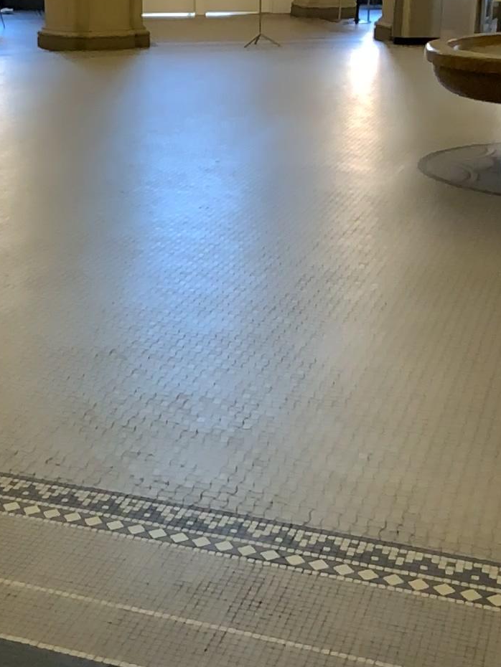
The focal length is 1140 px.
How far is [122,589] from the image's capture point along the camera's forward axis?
110 inches

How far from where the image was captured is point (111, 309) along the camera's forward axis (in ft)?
15.3

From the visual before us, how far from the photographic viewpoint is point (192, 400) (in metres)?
3.85

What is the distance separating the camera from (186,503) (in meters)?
3.21

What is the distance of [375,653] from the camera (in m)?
2.56

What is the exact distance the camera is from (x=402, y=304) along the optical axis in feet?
15.7

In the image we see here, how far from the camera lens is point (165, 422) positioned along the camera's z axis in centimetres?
369

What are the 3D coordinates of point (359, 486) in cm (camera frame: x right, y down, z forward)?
(31, 44, 332)

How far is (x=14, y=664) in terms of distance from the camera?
98.0 inches

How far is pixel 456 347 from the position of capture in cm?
436
